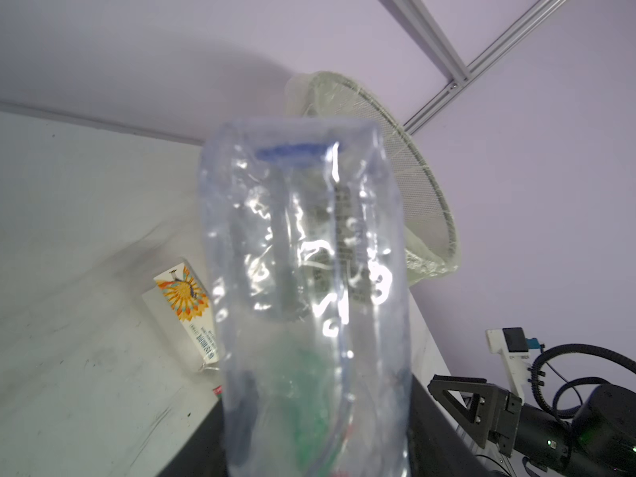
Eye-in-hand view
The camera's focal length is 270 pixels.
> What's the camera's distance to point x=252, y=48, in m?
~0.429 m
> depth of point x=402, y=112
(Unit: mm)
~753 mm
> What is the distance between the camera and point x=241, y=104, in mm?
~514 mm
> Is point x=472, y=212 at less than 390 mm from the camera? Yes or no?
no
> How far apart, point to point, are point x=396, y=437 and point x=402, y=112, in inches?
~31.8 in
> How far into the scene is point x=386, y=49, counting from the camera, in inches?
~20.9 in
